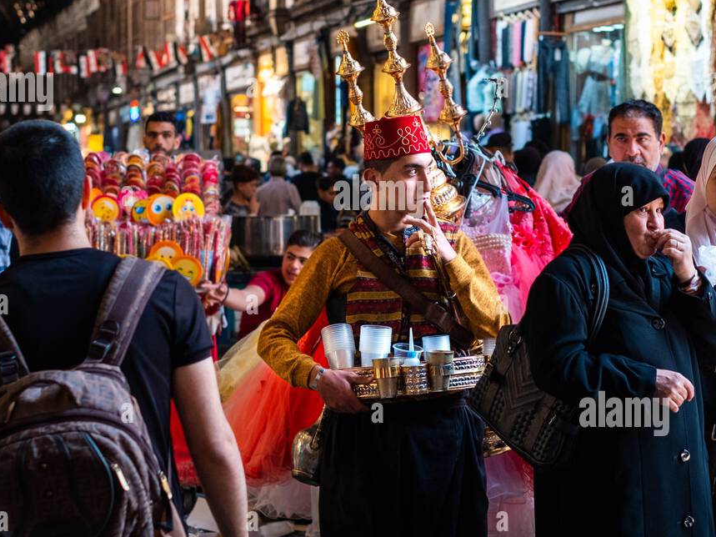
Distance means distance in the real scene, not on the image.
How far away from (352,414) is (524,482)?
6.28 feet

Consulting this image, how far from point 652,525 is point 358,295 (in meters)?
1.19

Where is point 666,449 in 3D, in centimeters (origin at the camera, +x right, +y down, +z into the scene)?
(89, 52, 369)

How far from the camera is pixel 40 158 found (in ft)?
8.93

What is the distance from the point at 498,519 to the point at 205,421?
313cm

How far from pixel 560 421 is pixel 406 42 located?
1926 centimetres

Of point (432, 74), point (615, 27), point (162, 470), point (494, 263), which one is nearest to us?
point (162, 470)

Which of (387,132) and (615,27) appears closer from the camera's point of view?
(387,132)

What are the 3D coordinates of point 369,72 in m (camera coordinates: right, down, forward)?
(0.22, -3.78, 24.41)

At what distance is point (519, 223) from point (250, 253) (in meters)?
3.66

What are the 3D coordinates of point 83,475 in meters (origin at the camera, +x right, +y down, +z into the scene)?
(-0.53, 0.40, 2.48)

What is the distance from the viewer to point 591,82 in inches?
623

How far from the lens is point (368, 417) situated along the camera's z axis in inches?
160

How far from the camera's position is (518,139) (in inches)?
675

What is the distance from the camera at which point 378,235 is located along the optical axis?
419 cm

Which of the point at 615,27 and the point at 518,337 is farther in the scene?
the point at 615,27

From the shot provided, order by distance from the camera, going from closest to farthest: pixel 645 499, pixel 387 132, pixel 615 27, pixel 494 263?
1. pixel 645 499
2. pixel 387 132
3. pixel 494 263
4. pixel 615 27

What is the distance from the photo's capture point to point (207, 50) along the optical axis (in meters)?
31.5

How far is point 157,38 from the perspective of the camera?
135ft

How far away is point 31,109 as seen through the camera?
202 ft

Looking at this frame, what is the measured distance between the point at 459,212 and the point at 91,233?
2.46 meters

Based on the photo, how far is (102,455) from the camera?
249 cm
